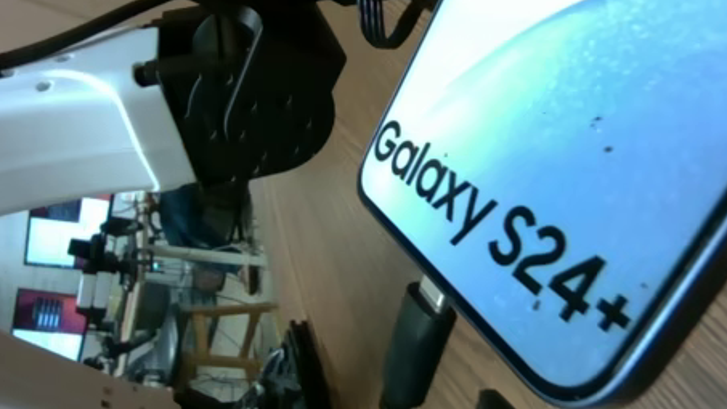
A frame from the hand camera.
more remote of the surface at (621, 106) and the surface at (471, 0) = surface at (471, 0)
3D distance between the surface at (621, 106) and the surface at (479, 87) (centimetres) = 3
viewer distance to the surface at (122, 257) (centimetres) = 297
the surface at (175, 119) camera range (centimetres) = 21
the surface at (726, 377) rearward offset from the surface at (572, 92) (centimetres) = 13
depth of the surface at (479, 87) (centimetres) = 9
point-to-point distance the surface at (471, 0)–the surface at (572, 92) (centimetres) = 3
